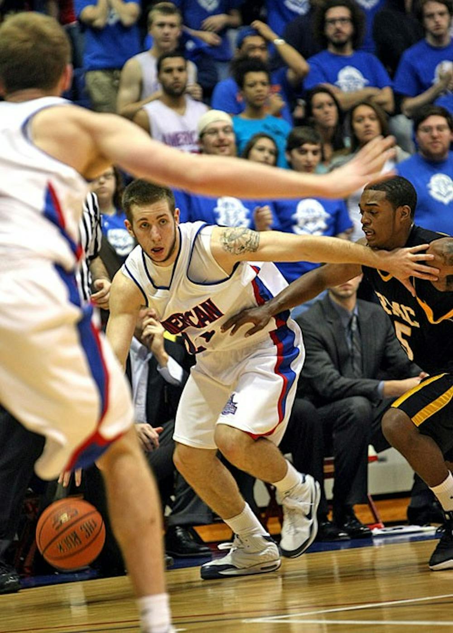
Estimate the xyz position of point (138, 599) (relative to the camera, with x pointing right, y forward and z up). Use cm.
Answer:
(-26, 635, -85)

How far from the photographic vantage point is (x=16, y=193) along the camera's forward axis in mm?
6227

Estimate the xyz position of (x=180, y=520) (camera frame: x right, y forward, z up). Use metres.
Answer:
(-0.32, 14.49, -1.40)

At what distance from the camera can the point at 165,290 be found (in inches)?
434

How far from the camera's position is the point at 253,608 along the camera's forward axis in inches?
352

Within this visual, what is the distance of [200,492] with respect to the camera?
11719 millimetres

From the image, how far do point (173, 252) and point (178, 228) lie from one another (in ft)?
0.53

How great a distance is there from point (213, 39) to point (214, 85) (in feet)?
1.87

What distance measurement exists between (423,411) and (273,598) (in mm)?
1583

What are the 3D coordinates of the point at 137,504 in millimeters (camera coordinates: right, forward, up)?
(-268, 6391, -568)

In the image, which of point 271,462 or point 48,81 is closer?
point 48,81

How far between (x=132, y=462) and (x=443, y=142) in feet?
39.1

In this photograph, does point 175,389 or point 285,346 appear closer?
point 285,346

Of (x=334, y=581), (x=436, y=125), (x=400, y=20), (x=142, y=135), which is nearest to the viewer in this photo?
(x=142, y=135)

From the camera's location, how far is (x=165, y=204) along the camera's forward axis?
1091cm

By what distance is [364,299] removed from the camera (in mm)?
18297

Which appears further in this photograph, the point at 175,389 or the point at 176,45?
the point at 176,45

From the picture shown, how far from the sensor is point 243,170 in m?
6.38

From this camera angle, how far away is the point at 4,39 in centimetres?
653

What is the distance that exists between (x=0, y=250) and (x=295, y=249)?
4268 millimetres

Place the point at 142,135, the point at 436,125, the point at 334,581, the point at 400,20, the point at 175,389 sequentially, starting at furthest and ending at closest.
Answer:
the point at 400,20 → the point at 436,125 → the point at 175,389 → the point at 334,581 → the point at 142,135

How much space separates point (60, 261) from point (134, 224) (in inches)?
187

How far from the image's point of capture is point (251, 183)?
6379mm
